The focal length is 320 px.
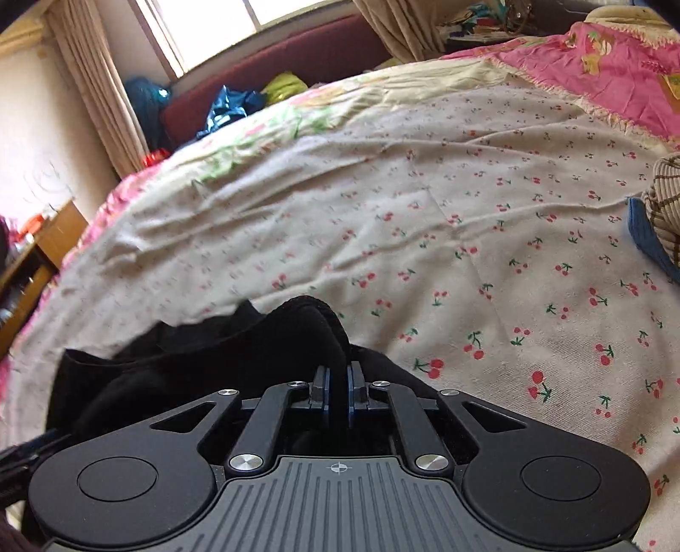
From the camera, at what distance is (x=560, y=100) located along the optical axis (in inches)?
13.01

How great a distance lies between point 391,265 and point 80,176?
2532 millimetres

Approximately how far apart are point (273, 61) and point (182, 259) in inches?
73.76

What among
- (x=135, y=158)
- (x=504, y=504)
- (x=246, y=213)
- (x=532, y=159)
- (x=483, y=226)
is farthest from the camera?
(x=135, y=158)

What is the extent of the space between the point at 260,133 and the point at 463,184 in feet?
1.822

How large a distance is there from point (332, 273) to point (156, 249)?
32.9 cm

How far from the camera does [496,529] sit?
36 millimetres

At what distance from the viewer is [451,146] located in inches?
13.01

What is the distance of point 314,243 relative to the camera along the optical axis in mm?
294

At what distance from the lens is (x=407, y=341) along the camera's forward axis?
0.627 feet

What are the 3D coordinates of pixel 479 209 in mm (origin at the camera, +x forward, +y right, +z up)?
(244, 117, 71)

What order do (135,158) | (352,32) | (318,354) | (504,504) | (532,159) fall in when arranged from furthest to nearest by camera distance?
1. (135,158)
2. (352,32)
3. (532,159)
4. (318,354)
5. (504,504)

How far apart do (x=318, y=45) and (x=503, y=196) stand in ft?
6.374

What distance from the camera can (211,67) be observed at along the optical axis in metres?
1.684

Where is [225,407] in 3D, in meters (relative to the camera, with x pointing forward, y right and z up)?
(0.075, -0.030, -0.030)

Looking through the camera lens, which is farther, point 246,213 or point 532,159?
point 246,213

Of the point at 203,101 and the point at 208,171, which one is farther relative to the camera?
the point at 203,101

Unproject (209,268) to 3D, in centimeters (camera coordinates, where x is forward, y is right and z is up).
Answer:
(33.6, -14.8, 2.8)

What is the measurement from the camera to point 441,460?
56 millimetres

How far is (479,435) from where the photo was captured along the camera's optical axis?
6.1 cm

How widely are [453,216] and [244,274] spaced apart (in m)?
0.201

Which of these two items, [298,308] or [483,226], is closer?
[298,308]

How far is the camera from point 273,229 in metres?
0.341
